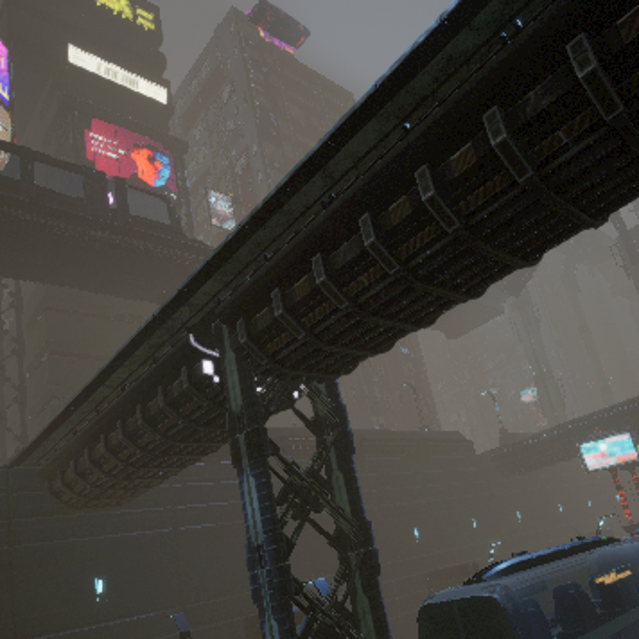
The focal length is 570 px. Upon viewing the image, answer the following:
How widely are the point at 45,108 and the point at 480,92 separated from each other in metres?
48.2

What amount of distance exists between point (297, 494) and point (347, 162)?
7097 mm

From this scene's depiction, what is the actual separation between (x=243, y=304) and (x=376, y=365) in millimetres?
41049

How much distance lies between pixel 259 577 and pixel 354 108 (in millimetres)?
9121

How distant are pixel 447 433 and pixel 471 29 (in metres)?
34.9

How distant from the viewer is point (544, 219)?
919cm

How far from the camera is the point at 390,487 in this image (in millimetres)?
33123

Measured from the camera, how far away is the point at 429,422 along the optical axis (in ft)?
175

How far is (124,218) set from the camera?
3093 cm

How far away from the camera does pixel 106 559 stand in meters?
22.1

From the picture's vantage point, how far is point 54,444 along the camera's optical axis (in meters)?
20.7

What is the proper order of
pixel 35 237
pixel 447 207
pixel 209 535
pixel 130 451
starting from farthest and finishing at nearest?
pixel 35 237, pixel 209 535, pixel 130 451, pixel 447 207

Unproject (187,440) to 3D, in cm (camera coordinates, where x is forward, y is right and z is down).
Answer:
(1645, -367, 352)

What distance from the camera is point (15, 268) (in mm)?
30367

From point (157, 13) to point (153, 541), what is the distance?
49781mm

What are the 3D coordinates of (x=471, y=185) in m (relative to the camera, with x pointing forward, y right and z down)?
(8.85, 2.34, -1.98)

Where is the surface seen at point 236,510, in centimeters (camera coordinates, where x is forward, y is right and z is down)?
(2612, -378, 892)

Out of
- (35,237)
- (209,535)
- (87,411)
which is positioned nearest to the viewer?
(87,411)

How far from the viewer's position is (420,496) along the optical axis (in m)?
34.1

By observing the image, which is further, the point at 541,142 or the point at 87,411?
the point at 87,411

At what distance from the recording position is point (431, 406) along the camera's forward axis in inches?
2282

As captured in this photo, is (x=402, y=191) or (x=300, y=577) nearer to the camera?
(x=402, y=191)

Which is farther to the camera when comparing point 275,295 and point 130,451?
point 130,451
